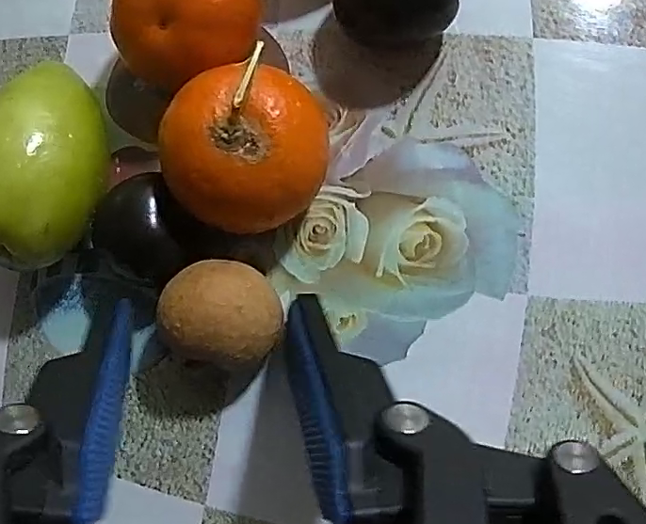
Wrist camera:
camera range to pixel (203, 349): 4.7 in
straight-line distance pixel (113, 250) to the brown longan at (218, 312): 1.2 in
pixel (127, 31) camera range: 4.7 in
